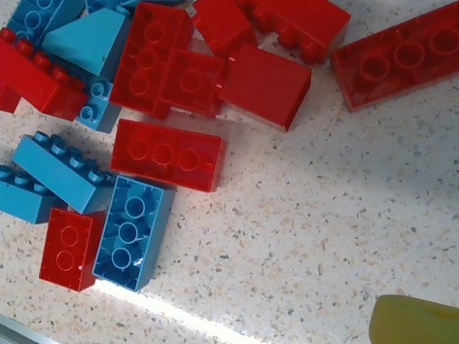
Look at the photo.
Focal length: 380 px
Q: In your own frame, how far and which ways do you need to move to touch the long red brick at [407, 51] (centimetres)? Reply in plain English.
A: The TCP reaches the long red brick at [407, 51] after a tool-frame translation of 11.3 centimeters to the right, 4.4 centimeters up and 12.6 centimeters forward.
Q: How far does the small red brick at [73, 248] sit from the gripper fingertips (centimetres)? Reply in plain English.
A: The distance separating the small red brick at [73, 248] from the fingertips is 16.1 centimeters.
Q: I need the approach-axis distance from the fingertips to the light blue brick at [129, 232]. In centimetres, please. Reply in plain English.
A: The forward offset of the light blue brick at [129, 232] from the gripper's fingertips along the gripper's pointing direction is 12.5 centimeters.
Q: How far apart sideways are the gripper tips and the light blue brick at [129, 232], and in what direction (centimetres)? Reply in plain English.
A: Measured sideways from the fingers, the position of the light blue brick at [129, 232] is 3.0 centimeters to the left.
